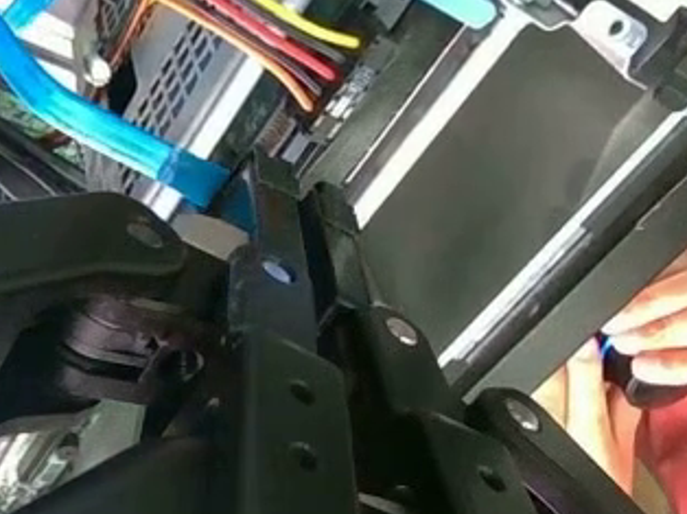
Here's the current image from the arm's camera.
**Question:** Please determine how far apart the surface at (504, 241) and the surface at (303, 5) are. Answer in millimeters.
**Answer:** 88 mm

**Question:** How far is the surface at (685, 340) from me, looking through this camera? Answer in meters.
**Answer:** 0.460 m

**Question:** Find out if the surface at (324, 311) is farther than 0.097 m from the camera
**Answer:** yep

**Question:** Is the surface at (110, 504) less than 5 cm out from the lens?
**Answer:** nope

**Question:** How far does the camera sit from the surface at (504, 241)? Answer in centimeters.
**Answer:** 22.8 cm

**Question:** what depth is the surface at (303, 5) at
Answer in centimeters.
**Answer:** 16.9 cm

